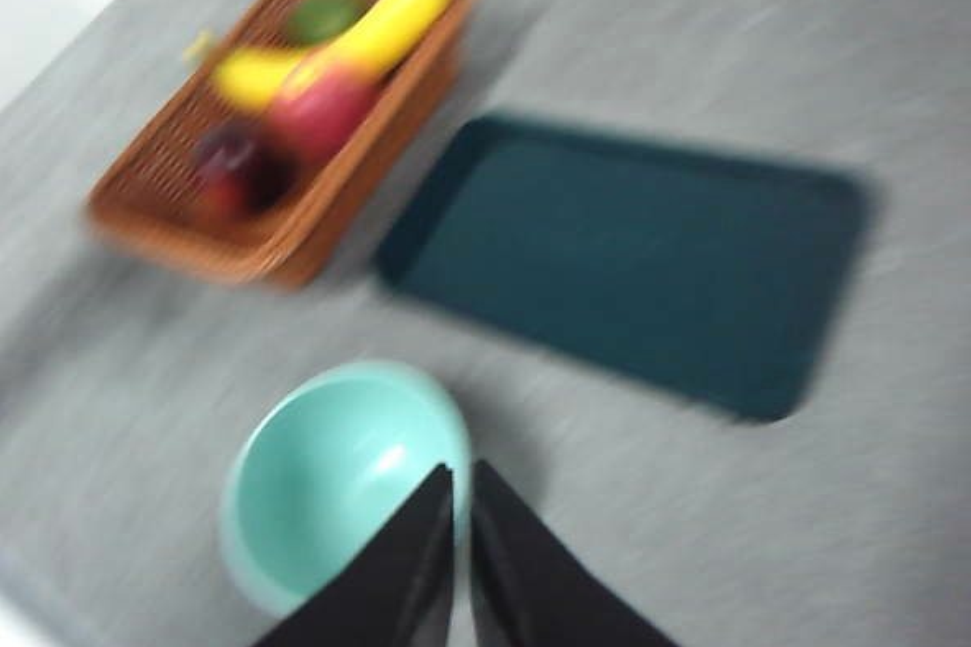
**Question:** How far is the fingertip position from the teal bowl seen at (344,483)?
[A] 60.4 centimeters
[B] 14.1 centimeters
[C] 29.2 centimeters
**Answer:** C

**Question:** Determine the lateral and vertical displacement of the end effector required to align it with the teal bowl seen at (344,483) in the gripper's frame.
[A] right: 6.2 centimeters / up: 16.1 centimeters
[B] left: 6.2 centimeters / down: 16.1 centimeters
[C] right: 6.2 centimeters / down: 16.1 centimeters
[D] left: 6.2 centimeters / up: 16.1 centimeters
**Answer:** B

